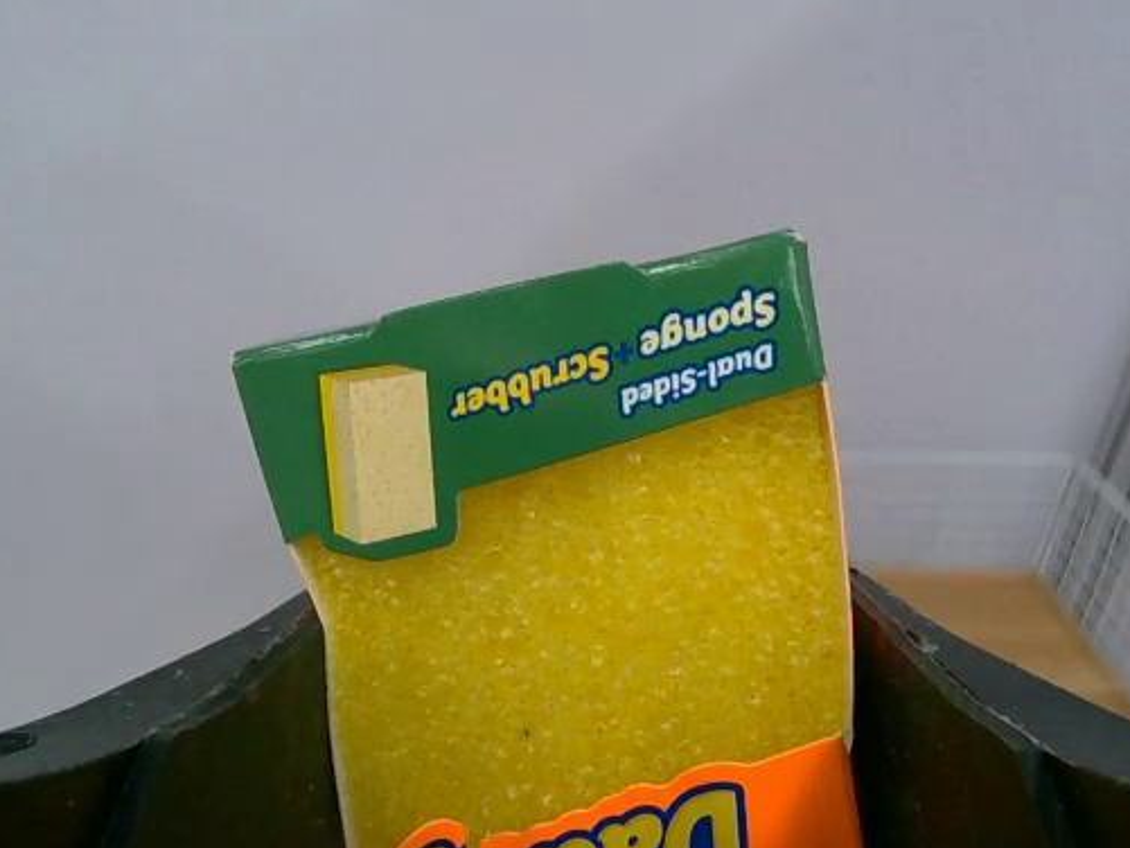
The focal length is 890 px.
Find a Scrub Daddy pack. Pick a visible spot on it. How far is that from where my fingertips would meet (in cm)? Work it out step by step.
Where the fingertips would meet: pixel (602, 578), depth ~ 14.9 cm
Scrub Daddy pack: pixel (558, 490), depth ~ 10.4 cm
Forward = object depth - fingertip depth = 10.4 - 14.9 = -4.5 cm
Right of the fingertips ~ -0.4 cm
Down from the fingertips ~ -1.6 cm
Distance = sqrt(forward**2 + right**2 + down**2) = sqrt((-4.5)**2 + (-0.4)**2 + (-1.6)**2) = 4.8 cm
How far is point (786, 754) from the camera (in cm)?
10.7
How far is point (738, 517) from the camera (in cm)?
10.6
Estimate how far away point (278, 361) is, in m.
0.098
